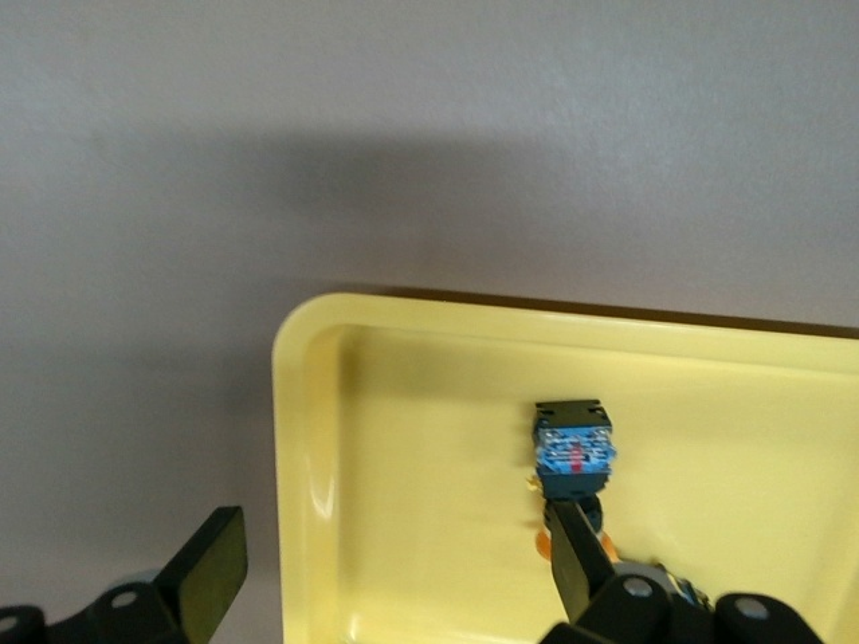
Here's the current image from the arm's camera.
gripper advance to level with the yellow-capped button @ (573, 446) = 8 cm
the yellow-capped button @ (573, 446) L/R = right
